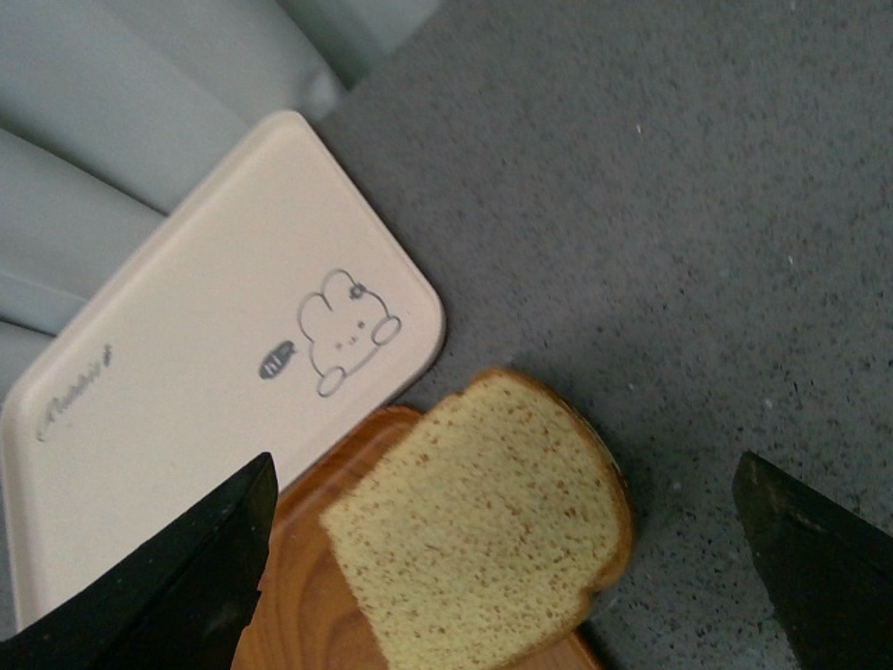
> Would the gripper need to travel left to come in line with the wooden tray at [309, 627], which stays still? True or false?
true
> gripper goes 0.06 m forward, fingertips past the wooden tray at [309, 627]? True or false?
false
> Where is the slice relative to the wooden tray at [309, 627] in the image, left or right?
right
